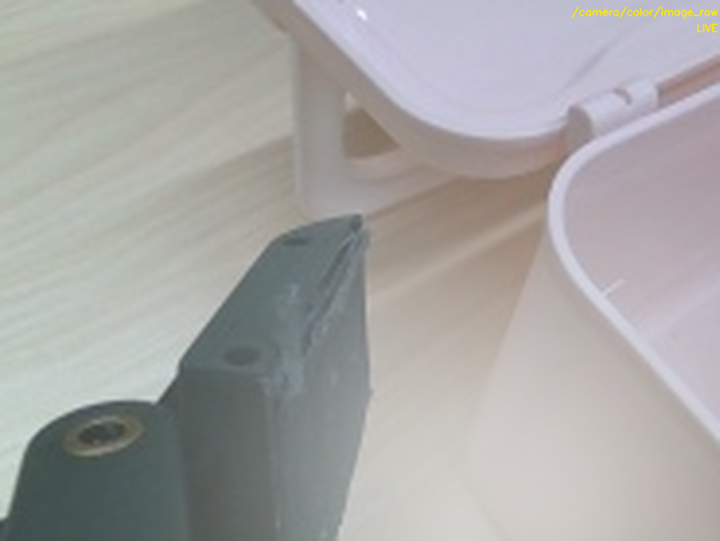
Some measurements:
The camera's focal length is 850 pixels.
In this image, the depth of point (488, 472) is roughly 23.8 cm.
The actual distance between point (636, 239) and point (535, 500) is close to 7.4 cm.
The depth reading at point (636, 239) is 22.3 cm.
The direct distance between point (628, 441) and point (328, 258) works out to 9.3 cm.
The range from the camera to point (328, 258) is 9.4 cm.
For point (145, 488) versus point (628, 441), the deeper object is point (628, 441).
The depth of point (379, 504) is 25.5 cm.
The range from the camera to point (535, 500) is 21.6 cm.
